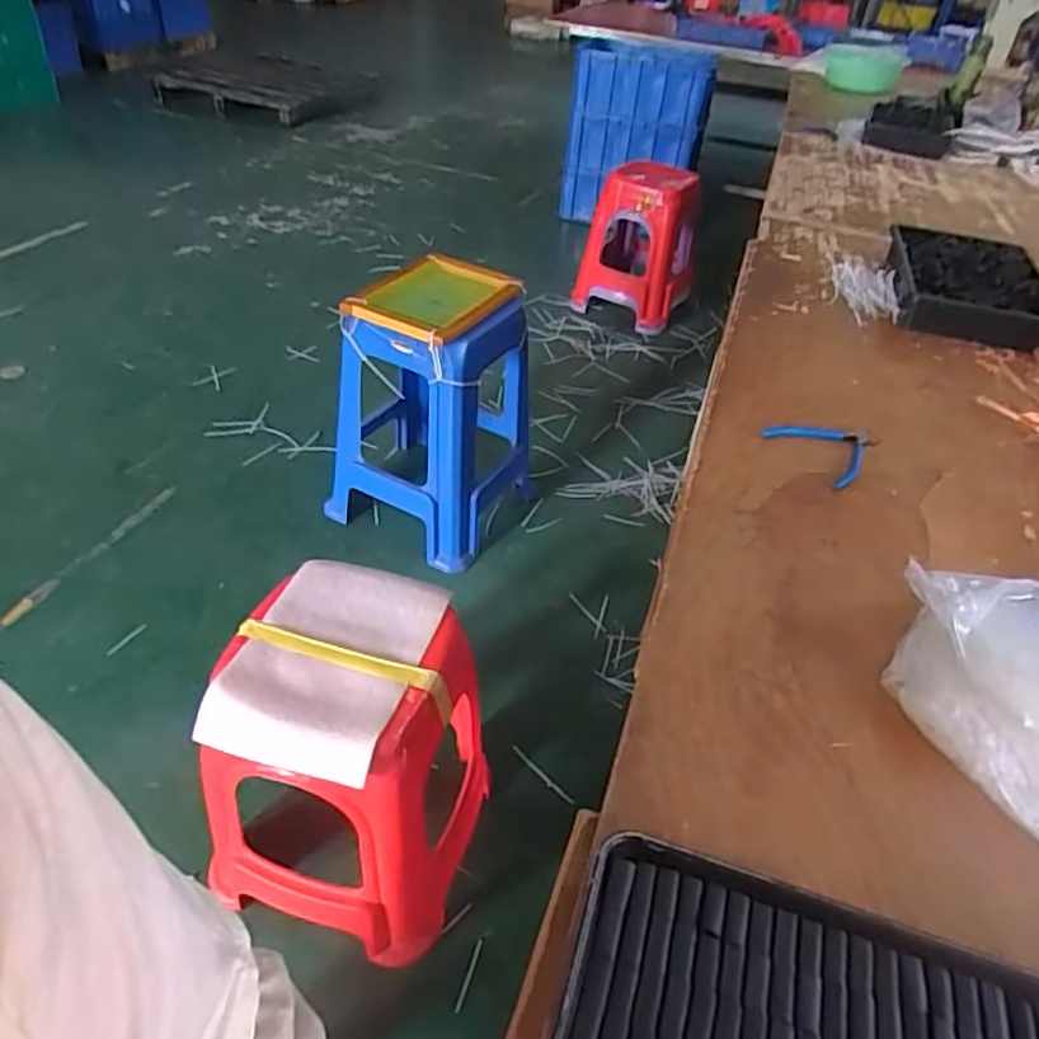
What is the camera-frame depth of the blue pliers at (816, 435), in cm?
93.3
